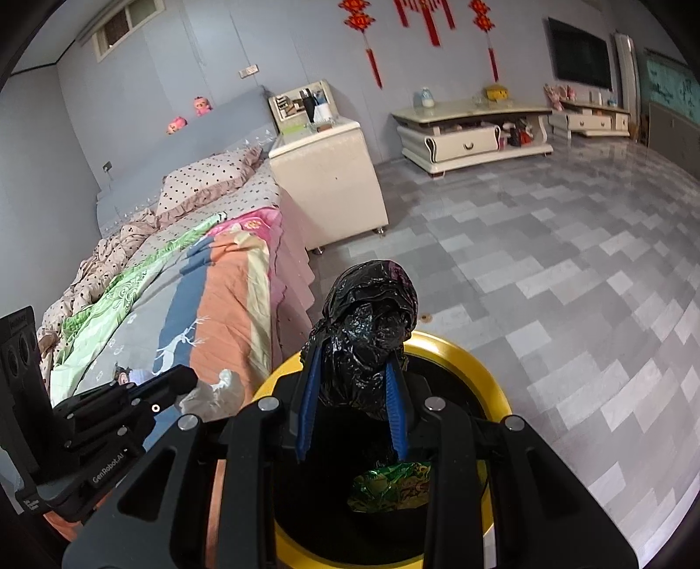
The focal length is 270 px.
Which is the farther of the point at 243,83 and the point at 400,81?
the point at 400,81

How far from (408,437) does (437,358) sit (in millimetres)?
204

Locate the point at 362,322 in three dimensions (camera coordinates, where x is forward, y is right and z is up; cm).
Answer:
(11.1, 0.4, -1.6)

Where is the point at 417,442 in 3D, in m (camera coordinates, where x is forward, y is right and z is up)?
(0.067, 0.019, -0.046)

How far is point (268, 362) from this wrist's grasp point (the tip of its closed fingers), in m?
0.316

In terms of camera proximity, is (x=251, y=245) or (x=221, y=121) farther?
(x=221, y=121)

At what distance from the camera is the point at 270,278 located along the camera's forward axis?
541mm

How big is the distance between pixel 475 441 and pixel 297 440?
53mm

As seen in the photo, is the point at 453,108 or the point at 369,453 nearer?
the point at 369,453

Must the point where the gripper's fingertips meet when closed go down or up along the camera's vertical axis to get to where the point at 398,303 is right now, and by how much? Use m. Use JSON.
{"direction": "up", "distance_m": 0.028}

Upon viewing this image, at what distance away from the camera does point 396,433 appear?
0.076 m

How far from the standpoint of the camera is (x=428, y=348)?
0.869 feet

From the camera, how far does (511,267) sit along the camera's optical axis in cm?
99.1

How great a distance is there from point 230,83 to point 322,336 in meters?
2.444

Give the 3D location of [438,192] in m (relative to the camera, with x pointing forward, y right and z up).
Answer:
(1.611, 0.560, 0.594)

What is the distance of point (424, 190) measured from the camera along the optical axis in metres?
1.684

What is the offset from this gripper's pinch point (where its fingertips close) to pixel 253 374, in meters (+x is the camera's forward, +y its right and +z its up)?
(0.232, -0.146, -0.096)

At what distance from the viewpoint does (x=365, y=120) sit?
79.35 inches

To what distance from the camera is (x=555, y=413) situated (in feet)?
1.775

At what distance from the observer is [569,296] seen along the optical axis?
2.596 feet

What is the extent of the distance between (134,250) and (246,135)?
1.129m

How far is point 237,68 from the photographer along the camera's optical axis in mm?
1512

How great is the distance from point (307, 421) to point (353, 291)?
6.0 centimetres

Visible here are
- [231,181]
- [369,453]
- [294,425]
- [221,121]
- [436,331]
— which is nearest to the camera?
[294,425]

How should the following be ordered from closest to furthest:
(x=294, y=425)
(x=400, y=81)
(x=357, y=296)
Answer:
(x=294, y=425)
(x=357, y=296)
(x=400, y=81)

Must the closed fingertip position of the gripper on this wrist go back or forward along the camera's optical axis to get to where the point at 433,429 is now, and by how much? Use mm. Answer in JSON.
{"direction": "back", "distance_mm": 57}

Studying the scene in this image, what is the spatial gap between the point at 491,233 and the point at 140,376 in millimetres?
1412
